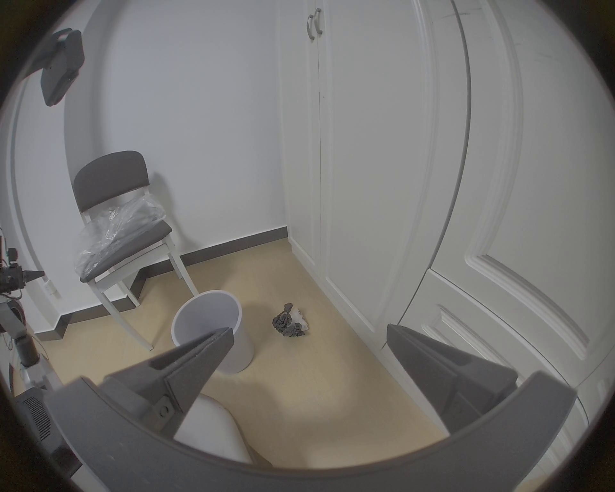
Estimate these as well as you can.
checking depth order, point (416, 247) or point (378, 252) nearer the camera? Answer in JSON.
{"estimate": "point (416, 247)"}

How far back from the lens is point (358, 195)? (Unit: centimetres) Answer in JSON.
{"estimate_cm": 39.2}

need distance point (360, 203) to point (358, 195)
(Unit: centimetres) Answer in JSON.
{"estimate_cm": 2.1}

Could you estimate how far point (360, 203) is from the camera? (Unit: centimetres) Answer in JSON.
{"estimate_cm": 39.6}

